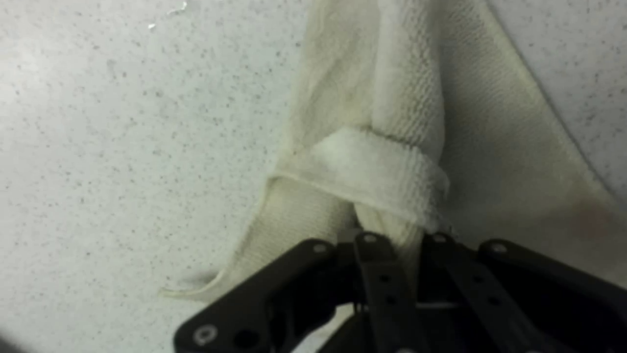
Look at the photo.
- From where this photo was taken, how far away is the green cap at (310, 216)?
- no green cap in view
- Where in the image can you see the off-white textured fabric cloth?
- (392, 166)
